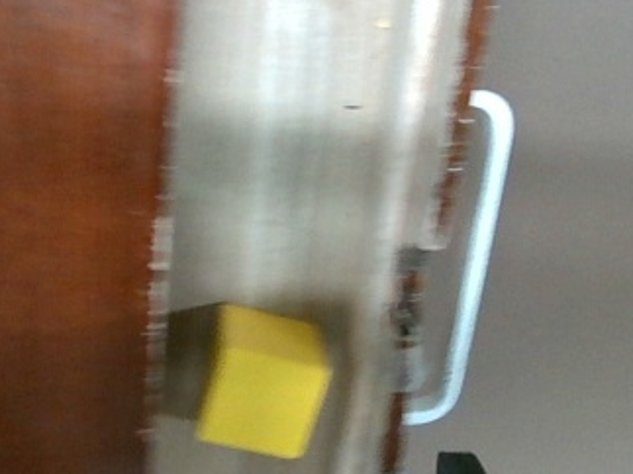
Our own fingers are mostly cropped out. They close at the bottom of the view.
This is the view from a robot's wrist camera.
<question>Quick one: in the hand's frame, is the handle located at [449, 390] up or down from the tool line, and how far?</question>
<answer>The up/down offset of the handle located at [449, 390] from the tool axis, in the end effector's frame, is 11.8 centimetres down.</answer>
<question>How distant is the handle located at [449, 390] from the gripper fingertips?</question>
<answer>About 41.3 centimetres from the handle located at [449, 390].</answer>
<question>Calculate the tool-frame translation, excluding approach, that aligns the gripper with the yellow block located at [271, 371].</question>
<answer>The gripper should go 1.4 centimetres right and 3.5 centimetres down.</answer>
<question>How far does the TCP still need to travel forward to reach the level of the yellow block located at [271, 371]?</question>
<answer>Estimated 16.8 centimetres.</answer>
